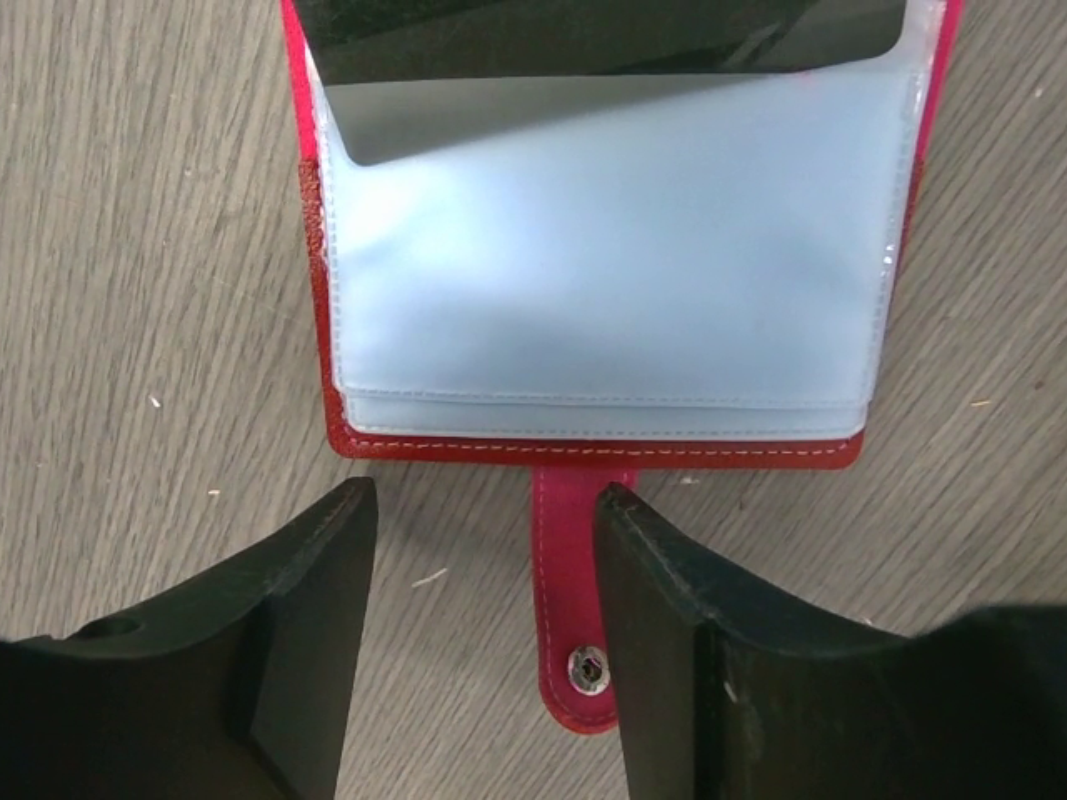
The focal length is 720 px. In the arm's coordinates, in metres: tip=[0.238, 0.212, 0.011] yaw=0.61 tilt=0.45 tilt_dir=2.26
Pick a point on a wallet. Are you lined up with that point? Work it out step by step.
Wallet: at (607, 242)
Where the gripper would land: (479, 486)
Gap right in the picture ≈ 0.021 m
Gap up in the picture ≈ 0.055 m
Picture right, in the arm's axes = (cos(yaw), sin(yaw)) = (cos(0.61), sin(0.61)) = (0.820, 0.573)
Picture up, in the arm's axes = (-sin(yaw), cos(yaw)) = (-0.573, 0.820)
Move = gap right × picture right + gap up × picture up = 0.021 × (0.820, 0.573) + 0.055 × (-0.573, 0.820) = (-0.014, 0.057) m
Target = tip + move = (0.238, 0.212) + (-0.014, 0.057) = (0.224, 0.269) m
Distance to move = √((-0.014)² + 0.057²) = 0.059 m
Lined up (within 0.02 m)? 0.059 ≥ 0.02, so no
